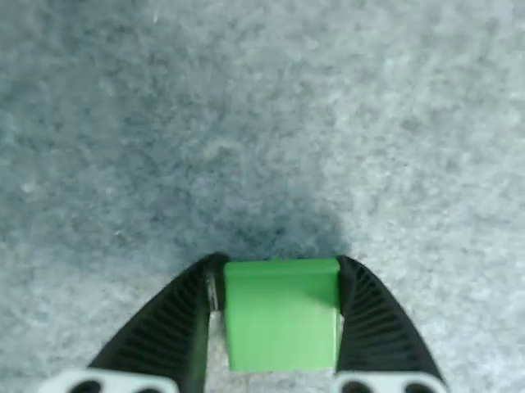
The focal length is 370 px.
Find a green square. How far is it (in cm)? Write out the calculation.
Location: (281, 313)
Edges: (225, 317), (339, 313)
Size in the image = sqrt((339 - 225)^2 + (317 - 313)^2) = 114 px
True size: about 3.3 cm
Depth = focal length * true size / size in the image = 370 * 3.3 / 114 = 10.7 cm
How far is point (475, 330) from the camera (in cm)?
12.5
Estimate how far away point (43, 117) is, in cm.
10.4
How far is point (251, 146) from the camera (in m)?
0.108
